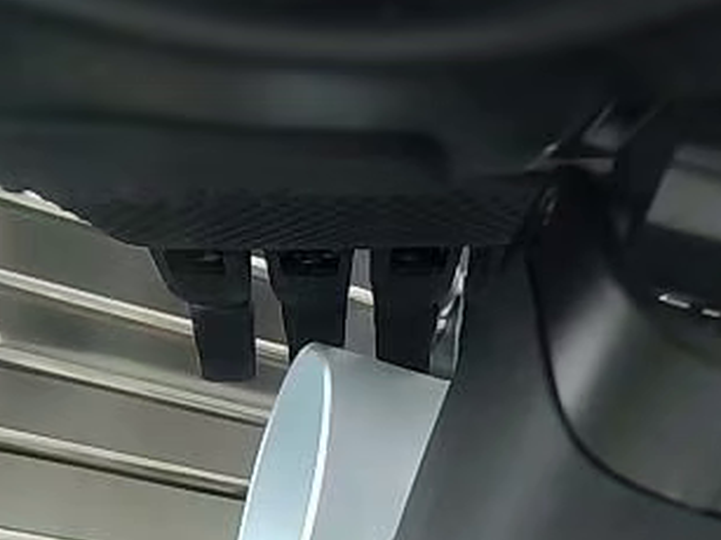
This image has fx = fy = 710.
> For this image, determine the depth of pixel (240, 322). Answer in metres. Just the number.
0.157
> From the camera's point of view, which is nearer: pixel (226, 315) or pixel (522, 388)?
pixel (522, 388)
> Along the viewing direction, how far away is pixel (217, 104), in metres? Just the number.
0.054
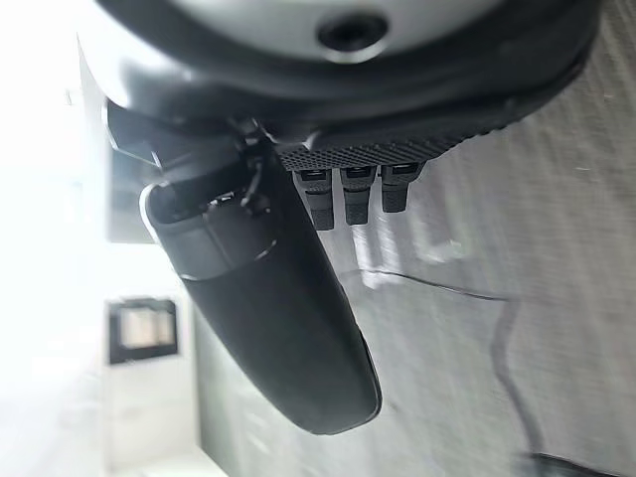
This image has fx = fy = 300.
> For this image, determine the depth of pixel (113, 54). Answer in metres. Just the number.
0.046
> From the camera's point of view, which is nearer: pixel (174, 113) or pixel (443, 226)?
pixel (174, 113)
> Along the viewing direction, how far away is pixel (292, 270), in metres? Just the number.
0.065
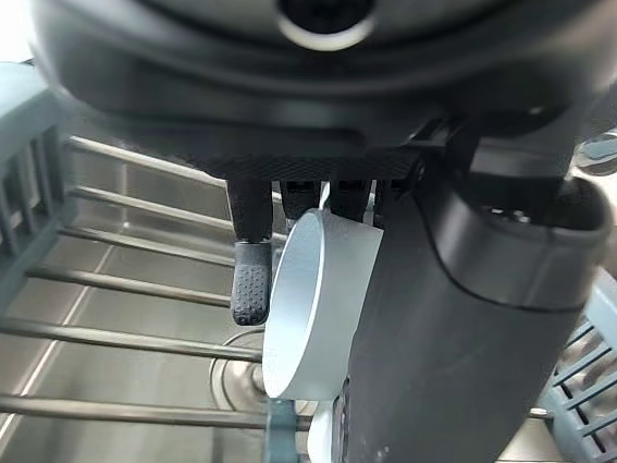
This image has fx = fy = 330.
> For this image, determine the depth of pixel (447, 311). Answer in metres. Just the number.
0.059
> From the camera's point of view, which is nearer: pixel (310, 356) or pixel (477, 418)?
pixel (477, 418)
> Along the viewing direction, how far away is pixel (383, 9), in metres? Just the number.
0.043
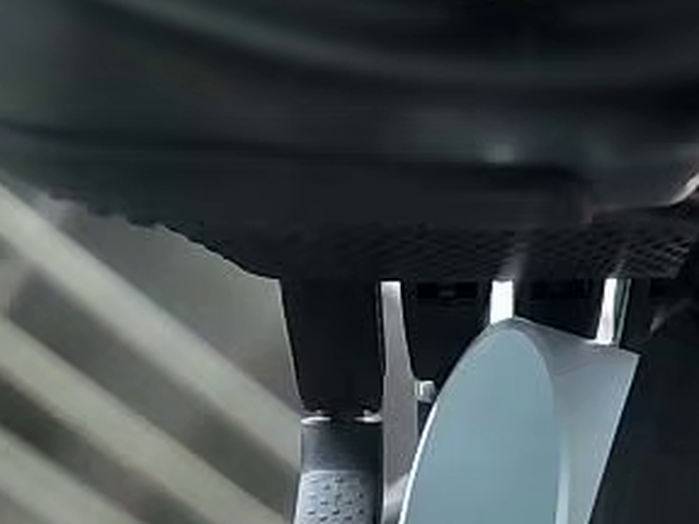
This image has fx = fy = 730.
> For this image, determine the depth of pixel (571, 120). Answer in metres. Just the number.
0.051
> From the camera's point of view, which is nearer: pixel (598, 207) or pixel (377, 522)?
pixel (598, 207)
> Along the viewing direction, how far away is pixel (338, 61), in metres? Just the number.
0.053
